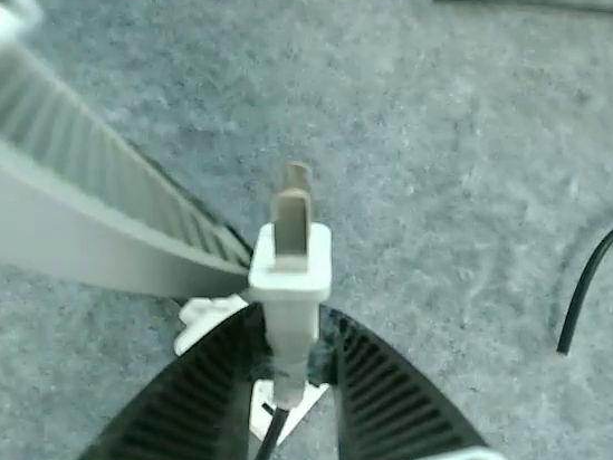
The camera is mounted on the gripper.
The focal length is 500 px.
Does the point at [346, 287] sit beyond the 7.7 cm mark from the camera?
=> yes
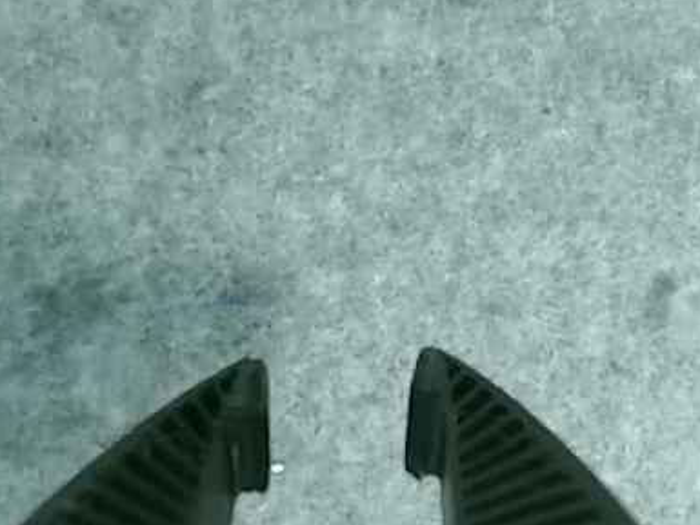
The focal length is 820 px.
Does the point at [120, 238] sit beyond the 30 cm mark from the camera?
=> no
